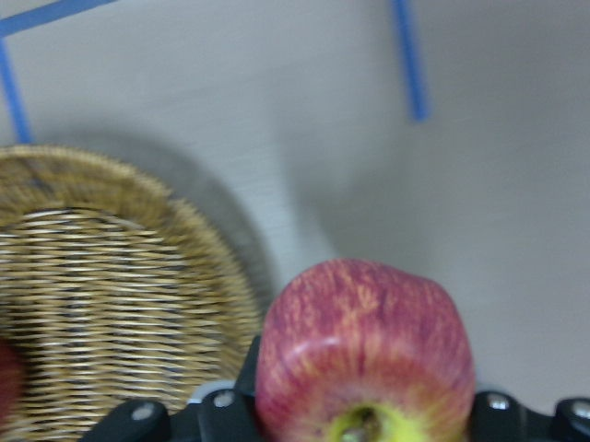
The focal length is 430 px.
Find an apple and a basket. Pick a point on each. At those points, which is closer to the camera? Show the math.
Apple: at (365, 361), depth ≈ 10.0 cm
Basket: at (127, 299), depth ≈ 27.0 cm
Depths: 10.0 < 27.0
Closer: apple
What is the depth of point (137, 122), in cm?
25.5
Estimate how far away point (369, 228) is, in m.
0.26
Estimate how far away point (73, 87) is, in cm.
25.4
